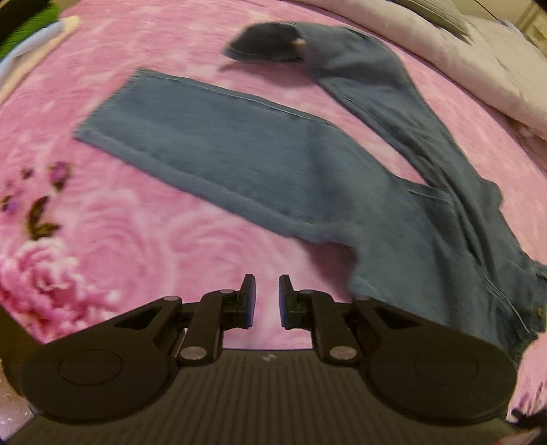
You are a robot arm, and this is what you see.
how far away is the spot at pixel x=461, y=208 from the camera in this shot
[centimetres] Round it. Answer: 35 cm.
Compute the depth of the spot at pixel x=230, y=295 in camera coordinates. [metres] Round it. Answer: 0.10 m.
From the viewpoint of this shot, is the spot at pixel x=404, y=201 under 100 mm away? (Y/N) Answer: N.
